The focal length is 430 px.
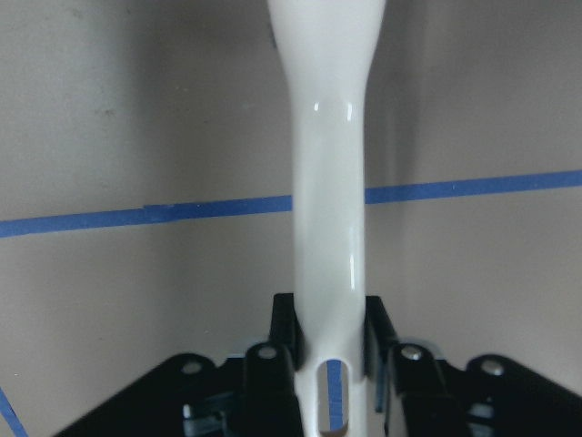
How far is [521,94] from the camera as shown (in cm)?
21.5

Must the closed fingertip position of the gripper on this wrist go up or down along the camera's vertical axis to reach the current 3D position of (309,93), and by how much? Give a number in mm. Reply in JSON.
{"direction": "up", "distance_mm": 79}

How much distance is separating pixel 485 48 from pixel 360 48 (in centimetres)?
9.9

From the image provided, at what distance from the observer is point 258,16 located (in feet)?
0.634

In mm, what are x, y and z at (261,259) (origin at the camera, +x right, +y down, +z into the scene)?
(-22, 26, 255)

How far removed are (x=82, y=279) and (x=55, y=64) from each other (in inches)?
4.90

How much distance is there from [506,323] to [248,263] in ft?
0.589

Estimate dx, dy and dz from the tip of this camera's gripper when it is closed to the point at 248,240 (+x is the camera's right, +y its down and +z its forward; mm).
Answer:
(-41, -25, 90)

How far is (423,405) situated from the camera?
0.083 m

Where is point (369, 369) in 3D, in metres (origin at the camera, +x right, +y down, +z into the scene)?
(0.024, 0.052, 0.145)

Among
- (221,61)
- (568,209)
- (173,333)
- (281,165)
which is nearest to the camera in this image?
(221,61)

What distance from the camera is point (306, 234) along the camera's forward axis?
0.142m

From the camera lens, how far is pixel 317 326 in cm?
14.2

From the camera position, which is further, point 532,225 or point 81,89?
point 532,225

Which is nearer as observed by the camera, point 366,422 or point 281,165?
point 366,422

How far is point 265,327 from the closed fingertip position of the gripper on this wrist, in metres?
0.130

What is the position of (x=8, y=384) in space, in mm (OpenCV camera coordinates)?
(-203, 117, 295)

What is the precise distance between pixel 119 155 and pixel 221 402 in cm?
16.0

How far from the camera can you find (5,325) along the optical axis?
0.888 ft

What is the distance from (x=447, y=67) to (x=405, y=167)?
5.4 cm

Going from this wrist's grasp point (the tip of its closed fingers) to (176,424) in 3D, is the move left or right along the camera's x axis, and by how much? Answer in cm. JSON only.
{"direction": "left", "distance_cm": 4.0}

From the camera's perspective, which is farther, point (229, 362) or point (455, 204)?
point (455, 204)

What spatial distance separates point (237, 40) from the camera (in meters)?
0.197

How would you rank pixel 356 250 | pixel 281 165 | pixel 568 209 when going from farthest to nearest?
1. pixel 568 209
2. pixel 281 165
3. pixel 356 250

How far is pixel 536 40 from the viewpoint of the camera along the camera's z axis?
20.3cm

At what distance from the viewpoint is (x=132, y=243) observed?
246mm

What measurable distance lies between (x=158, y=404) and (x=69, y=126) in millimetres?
171
